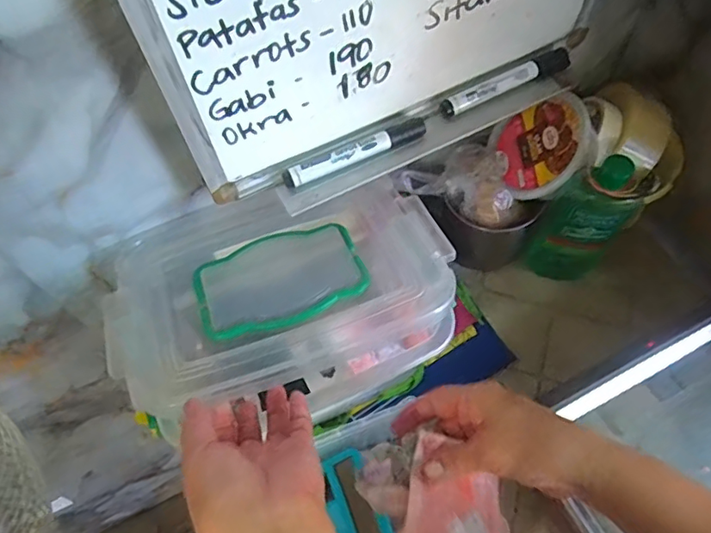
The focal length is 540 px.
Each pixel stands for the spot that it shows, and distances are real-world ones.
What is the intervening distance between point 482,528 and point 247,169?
1.104 ft

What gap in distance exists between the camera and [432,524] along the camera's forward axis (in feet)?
1.25

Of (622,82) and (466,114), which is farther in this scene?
(622,82)

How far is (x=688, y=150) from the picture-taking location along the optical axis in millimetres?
601

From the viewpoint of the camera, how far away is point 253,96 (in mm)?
405

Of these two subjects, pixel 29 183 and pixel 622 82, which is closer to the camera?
pixel 29 183

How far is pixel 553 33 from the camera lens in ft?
1.71

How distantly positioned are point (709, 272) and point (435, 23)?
46.3 centimetres

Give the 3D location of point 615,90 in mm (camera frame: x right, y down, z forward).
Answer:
(292, -198, 608)

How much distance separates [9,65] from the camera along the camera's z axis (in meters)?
0.33

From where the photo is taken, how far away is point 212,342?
44.8 cm

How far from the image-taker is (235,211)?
528mm

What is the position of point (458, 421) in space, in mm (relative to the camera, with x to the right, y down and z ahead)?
(80, 120, 419)

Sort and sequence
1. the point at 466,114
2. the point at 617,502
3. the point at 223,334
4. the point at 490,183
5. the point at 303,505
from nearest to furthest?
the point at 303,505 → the point at 617,502 → the point at 223,334 → the point at 466,114 → the point at 490,183

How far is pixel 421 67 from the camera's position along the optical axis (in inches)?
18.28

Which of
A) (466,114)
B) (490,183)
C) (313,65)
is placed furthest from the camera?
(490,183)

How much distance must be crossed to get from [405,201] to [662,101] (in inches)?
13.10

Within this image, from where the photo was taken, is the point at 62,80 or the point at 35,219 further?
the point at 35,219

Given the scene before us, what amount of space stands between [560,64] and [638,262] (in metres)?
0.30

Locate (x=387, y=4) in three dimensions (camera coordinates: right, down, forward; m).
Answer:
(0.023, -0.190, 0.393)

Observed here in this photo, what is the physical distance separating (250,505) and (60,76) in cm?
29.4

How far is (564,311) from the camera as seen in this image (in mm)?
627

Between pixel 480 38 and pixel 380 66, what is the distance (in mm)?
100
